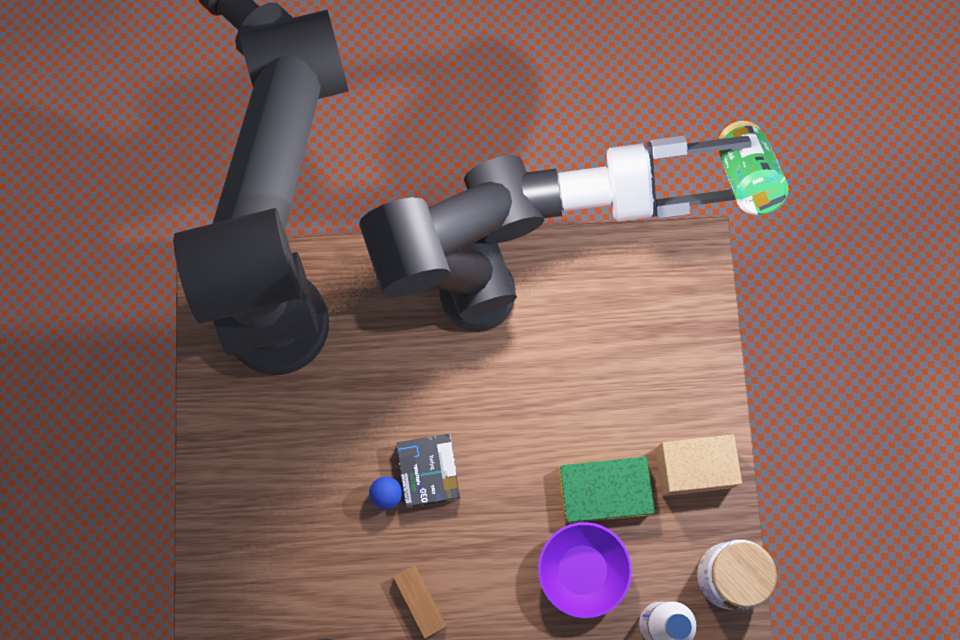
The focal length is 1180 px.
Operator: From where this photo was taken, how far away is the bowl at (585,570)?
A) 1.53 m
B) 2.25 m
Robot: A
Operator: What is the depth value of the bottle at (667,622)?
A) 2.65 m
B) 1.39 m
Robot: B
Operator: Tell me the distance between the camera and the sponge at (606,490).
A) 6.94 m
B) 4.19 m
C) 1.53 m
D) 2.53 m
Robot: C
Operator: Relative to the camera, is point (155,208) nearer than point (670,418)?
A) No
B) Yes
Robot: A
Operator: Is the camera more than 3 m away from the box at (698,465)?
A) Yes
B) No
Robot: B
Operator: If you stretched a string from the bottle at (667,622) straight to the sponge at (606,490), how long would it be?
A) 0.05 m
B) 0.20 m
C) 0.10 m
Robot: B
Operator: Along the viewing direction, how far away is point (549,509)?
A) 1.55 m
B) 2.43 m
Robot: A
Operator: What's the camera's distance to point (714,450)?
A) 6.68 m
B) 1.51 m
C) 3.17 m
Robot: B
